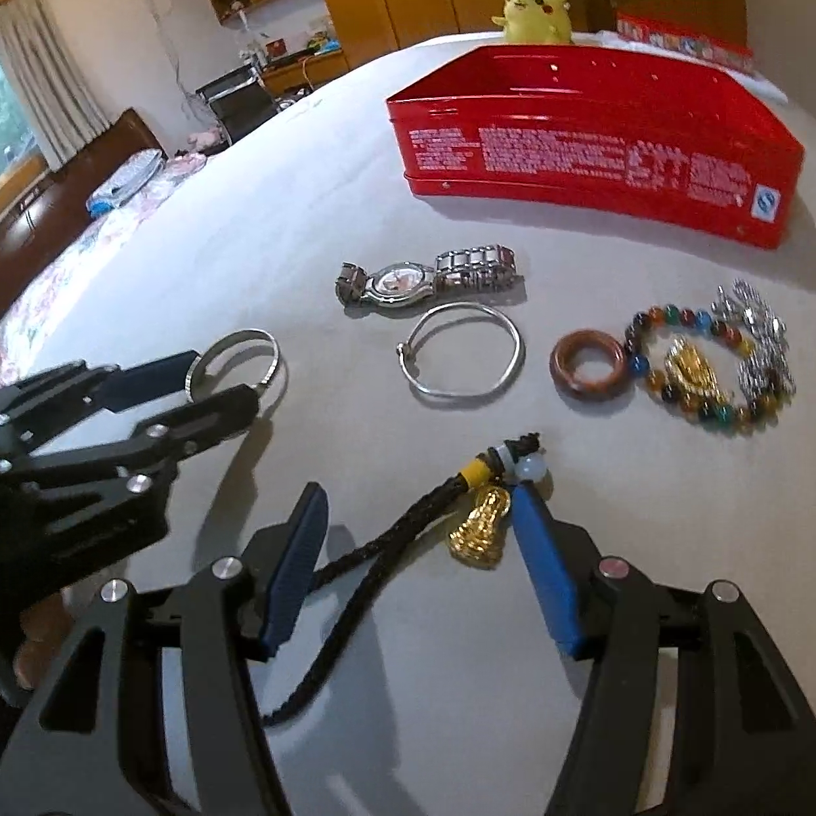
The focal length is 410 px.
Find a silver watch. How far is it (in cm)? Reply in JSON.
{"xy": [482, 269], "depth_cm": 16.9}
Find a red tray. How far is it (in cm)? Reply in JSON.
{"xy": [646, 136], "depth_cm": 14.8}
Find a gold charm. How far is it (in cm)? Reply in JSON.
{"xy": [478, 541], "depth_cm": 11.4}
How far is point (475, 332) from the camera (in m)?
0.16
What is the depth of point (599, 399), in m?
0.13
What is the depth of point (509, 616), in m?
0.10
